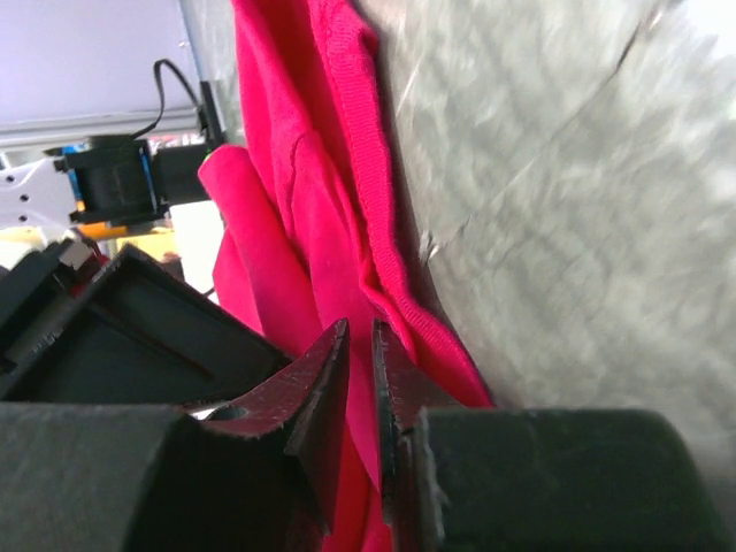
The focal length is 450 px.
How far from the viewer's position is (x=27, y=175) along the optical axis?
1.286 ft

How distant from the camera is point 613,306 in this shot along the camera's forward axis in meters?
0.07

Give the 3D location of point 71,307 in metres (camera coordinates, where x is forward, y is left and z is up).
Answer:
(0.147, 0.101, -0.011)

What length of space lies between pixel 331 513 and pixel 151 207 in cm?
43.0

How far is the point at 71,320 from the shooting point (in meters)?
0.15

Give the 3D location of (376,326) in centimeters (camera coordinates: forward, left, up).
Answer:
(13.7, 0.0, -1.6)

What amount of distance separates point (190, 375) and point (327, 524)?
8.9 centimetres

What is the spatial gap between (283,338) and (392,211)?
0.09 m

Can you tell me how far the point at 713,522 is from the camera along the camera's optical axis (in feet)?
0.10

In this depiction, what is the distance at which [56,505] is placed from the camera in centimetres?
3.0

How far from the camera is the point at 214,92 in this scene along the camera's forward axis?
48.4 centimetres

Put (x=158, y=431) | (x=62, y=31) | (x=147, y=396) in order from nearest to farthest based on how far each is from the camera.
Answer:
(x=158, y=431), (x=147, y=396), (x=62, y=31)

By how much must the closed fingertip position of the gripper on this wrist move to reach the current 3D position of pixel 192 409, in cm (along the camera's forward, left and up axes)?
(1.2, 6.1, -3.1)

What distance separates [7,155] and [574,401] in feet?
2.92

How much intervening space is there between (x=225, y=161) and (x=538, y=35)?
0.19 meters

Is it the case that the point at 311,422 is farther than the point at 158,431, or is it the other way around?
the point at 311,422

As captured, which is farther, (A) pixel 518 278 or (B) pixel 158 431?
(A) pixel 518 278

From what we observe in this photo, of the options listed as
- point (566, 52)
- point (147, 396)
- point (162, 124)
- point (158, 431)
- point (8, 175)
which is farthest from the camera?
point (162, 124)

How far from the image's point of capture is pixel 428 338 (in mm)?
115

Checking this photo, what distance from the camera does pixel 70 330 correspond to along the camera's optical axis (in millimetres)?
148

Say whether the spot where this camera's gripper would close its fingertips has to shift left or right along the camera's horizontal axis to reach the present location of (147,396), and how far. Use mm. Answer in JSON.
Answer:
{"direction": "left", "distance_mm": 74}

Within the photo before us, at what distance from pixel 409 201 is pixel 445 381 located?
0.152ft

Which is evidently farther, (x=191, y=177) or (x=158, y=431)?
(x=191, y=177)

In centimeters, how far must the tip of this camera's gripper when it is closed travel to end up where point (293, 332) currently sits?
4.8

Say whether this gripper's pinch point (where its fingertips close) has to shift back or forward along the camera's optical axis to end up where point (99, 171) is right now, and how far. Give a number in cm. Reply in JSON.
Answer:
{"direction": "forward", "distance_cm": 27.2}

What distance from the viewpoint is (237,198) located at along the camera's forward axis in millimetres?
208

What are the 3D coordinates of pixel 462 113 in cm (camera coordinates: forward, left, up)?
(8.8, -1.7, 3.1)
